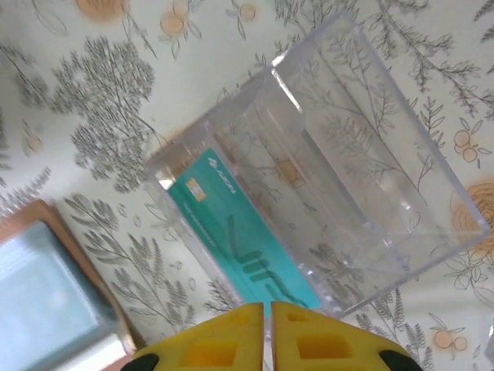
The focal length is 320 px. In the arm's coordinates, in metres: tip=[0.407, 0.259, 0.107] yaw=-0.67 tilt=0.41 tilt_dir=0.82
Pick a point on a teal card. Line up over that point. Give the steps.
Teal card: at (242, 245)
Where the gripper would land: (261, 268)
Gap right in the picture ≈ -0.009 m
Gap up in the picture ≈ 0.010 m
Picture right, in the arm's axes = (cos(yaw), sin(yaw)) = (cos(-0.67), sin(-0.67)) = (0.784, -0.621)
Picture up, in the arm's axes = (-sin(yaw), cos(yaw)) = (0.621, 0.784)
Move = gap right × picture right + gap up × picture up = -0.009 × (0.784, -0.621) + 0.010 × (0.621, 0.784) = (-0.001, 0.013) m
Target = tip + move = (0.407, 0.259) + (-0.001, 0.013) = (0.406, 0.272) m
Length of the move = √((-0.001)² + 0.013²) = 0.013 m
Already lined up (within 0.02 m)? 0.013 < 0.02, so yes
